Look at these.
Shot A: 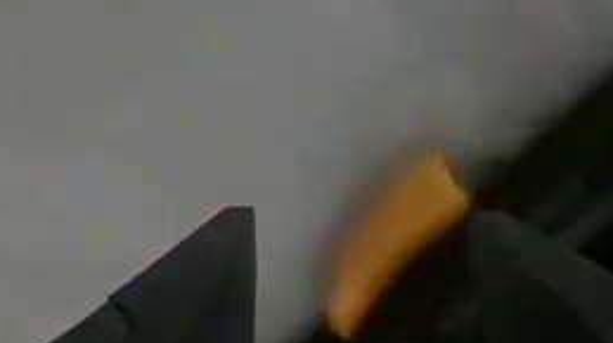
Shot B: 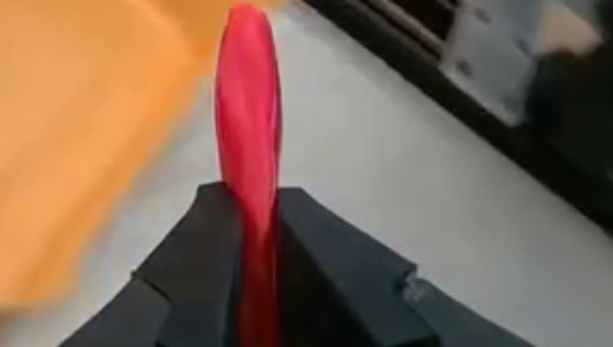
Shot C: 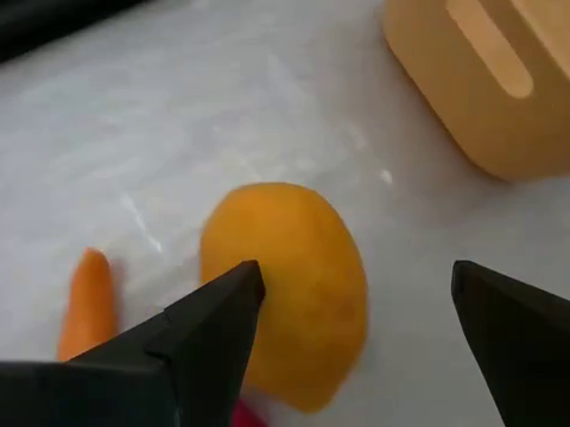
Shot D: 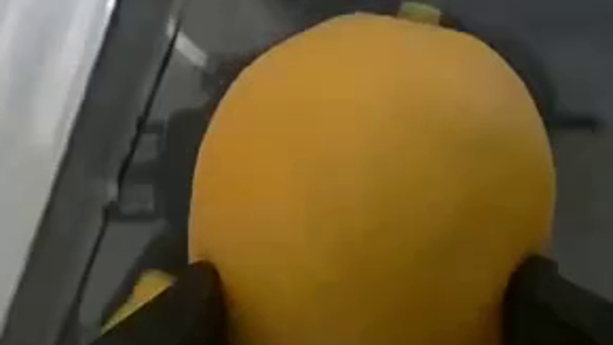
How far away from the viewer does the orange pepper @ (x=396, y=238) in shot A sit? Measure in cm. Somewhere near 20.1 centimetres.
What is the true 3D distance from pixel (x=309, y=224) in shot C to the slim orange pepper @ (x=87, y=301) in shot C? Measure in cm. It's about 8.1 centimetres.
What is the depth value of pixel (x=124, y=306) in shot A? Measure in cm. It's 7.5 centimetres away.
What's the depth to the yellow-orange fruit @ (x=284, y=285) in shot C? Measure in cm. About 10.7 centimetres.
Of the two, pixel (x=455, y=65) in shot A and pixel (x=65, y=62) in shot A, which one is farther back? Pixel (x=455, y=65) in shot A is the farther one.
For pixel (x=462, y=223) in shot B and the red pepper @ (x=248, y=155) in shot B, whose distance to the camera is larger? Pixel (x=462, y=223) in shot B.
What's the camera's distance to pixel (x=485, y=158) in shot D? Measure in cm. It's 9.5 centimetres away.
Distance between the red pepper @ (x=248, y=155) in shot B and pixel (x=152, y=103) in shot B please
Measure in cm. Around 19.8 centimetres.
